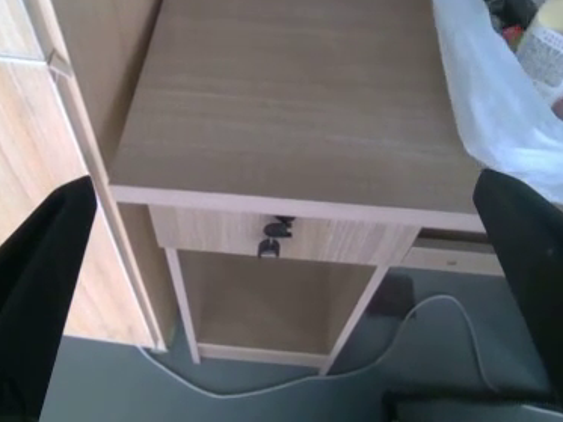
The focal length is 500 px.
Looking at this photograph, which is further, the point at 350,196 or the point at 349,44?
the point at 349,44

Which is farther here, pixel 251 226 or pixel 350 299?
pixel 350 299

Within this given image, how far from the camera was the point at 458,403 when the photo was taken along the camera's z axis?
104.5cm

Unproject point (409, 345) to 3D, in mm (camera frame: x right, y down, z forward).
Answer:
(273, 292, 1102)

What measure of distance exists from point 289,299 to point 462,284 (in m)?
0.46

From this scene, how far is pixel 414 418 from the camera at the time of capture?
102.3cm

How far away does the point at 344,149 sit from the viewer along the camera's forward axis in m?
0.49

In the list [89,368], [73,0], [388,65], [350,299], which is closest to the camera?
[73,0]

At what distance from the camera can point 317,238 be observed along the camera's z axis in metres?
0.54

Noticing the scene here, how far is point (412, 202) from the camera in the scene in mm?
465

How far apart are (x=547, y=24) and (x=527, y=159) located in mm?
125

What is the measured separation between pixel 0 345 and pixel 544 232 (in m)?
0.10

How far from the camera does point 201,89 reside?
0.52m

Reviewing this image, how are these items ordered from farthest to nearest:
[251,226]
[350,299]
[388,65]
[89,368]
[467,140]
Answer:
[89,368]
[350,299]
[388,65]
[251,226]
[467,140]

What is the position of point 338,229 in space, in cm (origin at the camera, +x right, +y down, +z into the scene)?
(5.8, 2.0, 52.0)

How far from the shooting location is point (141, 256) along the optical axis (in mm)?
690

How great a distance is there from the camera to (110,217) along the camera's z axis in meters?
0.56

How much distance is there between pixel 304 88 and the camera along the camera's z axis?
538mm

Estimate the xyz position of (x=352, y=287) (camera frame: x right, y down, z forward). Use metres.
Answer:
(0.106, 0.116, 0.769)

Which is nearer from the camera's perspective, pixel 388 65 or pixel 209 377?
pixel 388 65

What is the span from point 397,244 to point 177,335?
674mm

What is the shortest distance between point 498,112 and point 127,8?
14.77 inches

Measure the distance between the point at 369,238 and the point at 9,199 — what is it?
1.346 feet
